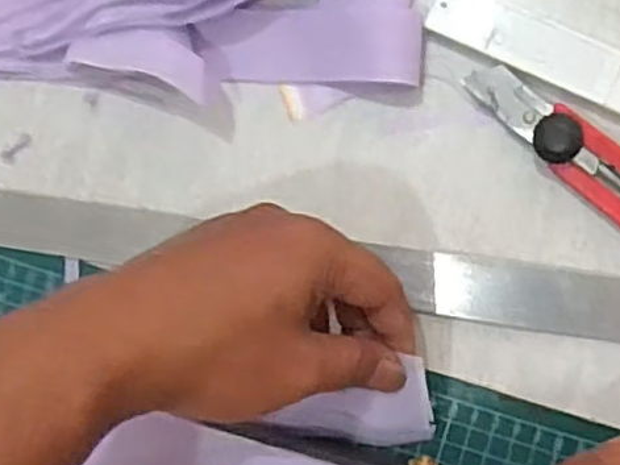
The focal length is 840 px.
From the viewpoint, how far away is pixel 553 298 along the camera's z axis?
374mm

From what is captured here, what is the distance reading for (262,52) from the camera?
40.4 cm

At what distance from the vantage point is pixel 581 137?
1.166 ft

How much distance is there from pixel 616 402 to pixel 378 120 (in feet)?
0.56

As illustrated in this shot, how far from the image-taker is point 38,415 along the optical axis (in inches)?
10.22

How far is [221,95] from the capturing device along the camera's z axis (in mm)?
410

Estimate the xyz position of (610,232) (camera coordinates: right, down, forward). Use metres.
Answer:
(0.136, 0.000, 0.364)

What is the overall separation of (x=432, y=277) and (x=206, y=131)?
12.6 cm

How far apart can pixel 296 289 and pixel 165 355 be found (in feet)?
0.17

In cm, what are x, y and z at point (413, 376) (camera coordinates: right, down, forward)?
(4.4, 6.0, 34.7)

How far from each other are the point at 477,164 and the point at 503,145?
0.58 inches

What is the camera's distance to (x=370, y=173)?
1.289ft

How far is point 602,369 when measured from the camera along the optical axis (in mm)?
368

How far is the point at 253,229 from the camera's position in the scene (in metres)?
0.31

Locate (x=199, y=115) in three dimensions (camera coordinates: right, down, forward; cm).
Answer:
(-4.9, -5.4, 41.3)

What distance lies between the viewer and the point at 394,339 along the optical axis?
1.140 ft
